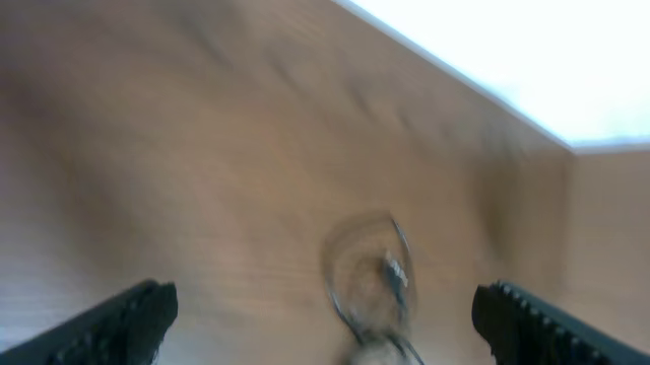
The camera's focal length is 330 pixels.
camera to pixel <449, 322> distance pls
A) 93 cm B) 53 cm C) 30 cm D) 17 cm
Answer: B
Estimate the camera's range to pixel <563, 252>.
A) 156 cm B) 92 cm
Answer: B
I want to know how far pixel <211, 155> is from the camera.
A) 28 cm B) 16 cm C) 51 cm
Answer: A
How far into the scene is pixel <338, 199>, counting from the camera?
A) 61 cm B) 38 cm
Answer: B
i need the depth for pixel <535, 318>
A) 8 cm B) 2 cm C) 4 cm
Answer: A
Estimate depth: pixel <90, 20>.
A) 23 cm B) 35 cm
Answer: A
What is the distance between the camera and pixel <160, 198>?
A) 13 cm B) 26 cm C) 6 cm
Answer: B
